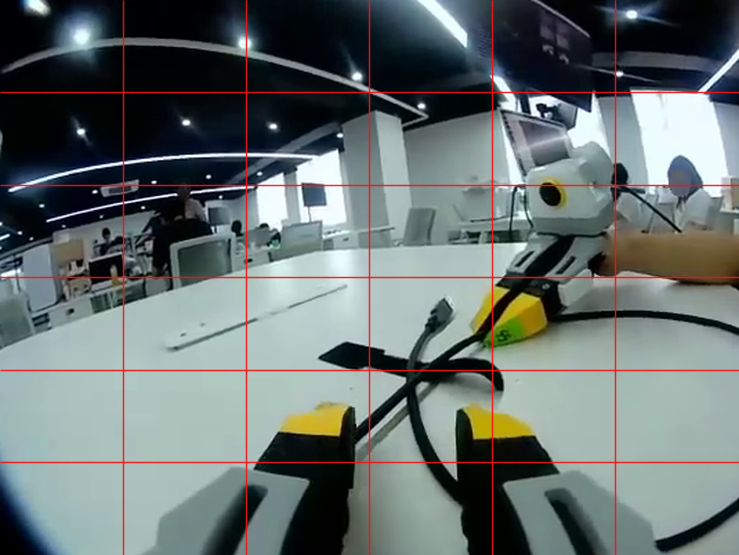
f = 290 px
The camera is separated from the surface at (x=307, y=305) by 15.1 in.
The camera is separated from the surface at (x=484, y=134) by 157.2 in.
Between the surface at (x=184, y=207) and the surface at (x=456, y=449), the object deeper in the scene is the surface at (x=184, y=207).
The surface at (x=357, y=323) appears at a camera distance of 11.5 in.
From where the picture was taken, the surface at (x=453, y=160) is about 172.5 in away.
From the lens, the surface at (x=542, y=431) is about 4.0 in away.
